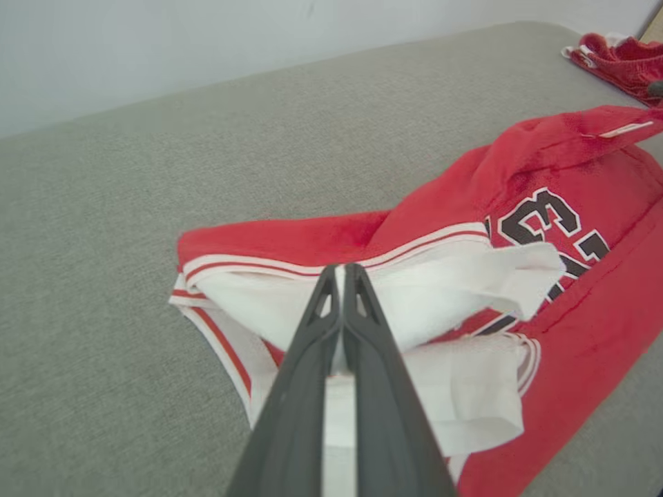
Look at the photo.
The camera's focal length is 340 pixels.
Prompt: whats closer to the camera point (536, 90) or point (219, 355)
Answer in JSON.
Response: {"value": "point (219, 355)"}

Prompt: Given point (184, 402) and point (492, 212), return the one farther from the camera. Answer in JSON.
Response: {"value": "point (492, 212)"}

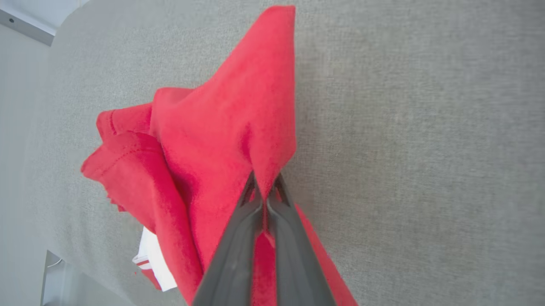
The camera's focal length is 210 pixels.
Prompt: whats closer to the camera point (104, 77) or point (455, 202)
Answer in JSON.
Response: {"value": "point (455, 202)"}

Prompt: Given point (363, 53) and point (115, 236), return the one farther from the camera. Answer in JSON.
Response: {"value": "point (115, 236)"}

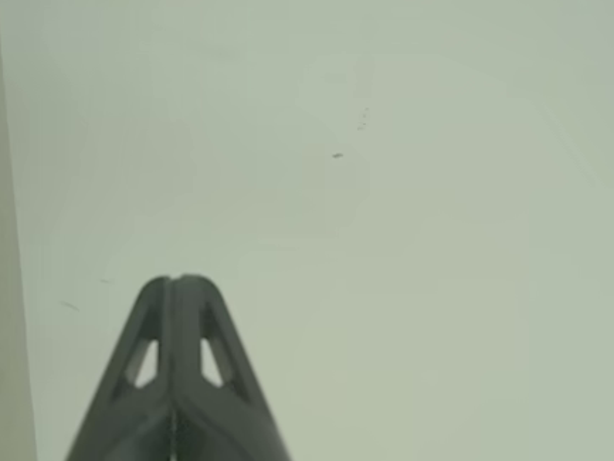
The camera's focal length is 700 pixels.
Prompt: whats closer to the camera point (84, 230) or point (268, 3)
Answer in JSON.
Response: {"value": "point (268, 3)"}

